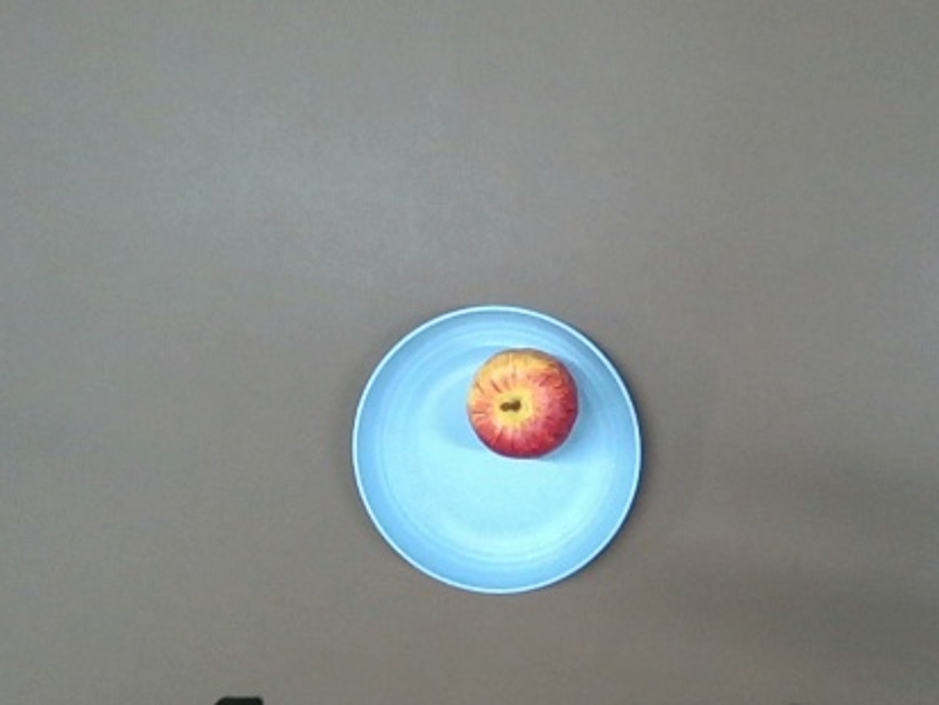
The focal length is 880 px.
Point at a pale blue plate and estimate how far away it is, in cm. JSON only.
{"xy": [487, 521], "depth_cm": 62.9}
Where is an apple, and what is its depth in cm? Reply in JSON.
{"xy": [521, 403], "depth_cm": 56.4}
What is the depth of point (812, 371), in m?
0.613
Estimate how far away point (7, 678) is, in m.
0.668
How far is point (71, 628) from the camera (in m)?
0.661
